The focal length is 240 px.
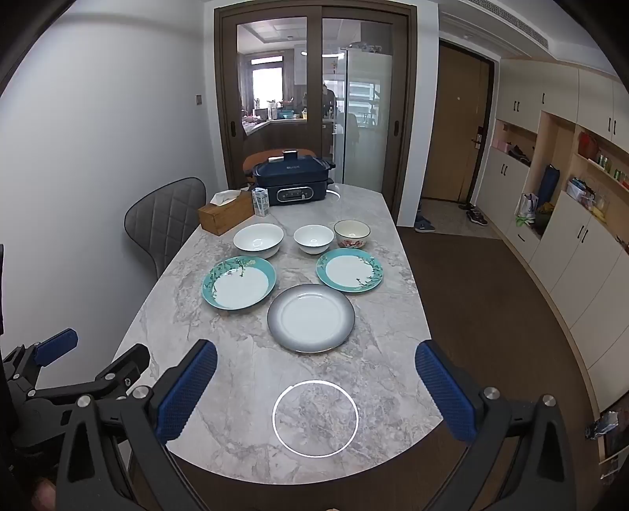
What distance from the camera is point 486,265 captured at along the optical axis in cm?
200.0

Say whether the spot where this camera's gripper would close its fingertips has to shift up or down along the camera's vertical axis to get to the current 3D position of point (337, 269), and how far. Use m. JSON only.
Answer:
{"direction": "up", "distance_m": 0.046}

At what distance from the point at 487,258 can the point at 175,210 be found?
273.5cm

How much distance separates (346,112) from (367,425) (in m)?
2.24

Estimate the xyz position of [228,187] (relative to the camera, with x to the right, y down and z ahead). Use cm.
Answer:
(-81.8, -81.8, 210.4)

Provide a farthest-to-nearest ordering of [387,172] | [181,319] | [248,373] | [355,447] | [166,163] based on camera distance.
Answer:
1. [387,172]
2. [166,163]
3. [181,319]
4. [248,373]
5. [355,447]

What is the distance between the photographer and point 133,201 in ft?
3.18

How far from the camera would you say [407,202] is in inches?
86.86

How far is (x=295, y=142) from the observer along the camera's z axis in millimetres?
1921

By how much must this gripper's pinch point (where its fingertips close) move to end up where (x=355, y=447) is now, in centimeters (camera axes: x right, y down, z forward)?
(7.4, 28.3, 22.4)

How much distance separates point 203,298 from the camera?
2.092ft

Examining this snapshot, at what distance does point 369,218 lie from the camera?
38.09 inches

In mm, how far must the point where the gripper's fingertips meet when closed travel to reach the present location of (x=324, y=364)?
398

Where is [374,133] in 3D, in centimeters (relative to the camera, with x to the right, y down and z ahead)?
(55.7, -129.2, 192.8)

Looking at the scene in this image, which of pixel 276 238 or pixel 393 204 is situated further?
pixel 393 204

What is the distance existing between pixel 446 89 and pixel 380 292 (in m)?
3.16

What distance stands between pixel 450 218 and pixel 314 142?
1.98m

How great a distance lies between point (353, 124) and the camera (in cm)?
188.4

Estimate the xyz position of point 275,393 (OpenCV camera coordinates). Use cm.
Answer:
(-7.9, 24.3, 44.1)

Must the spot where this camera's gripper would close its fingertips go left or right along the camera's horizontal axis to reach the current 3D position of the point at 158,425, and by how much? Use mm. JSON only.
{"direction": "left", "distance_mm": 53}

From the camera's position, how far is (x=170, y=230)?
3.472 feet

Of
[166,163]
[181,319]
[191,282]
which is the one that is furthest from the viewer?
[166,163]

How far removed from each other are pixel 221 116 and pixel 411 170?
177.7 cm

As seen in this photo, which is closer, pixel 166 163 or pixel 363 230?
pixel 363 230

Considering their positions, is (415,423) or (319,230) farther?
(319,230)

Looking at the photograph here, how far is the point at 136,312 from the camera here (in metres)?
1.05

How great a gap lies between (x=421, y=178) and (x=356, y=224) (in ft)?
5.47
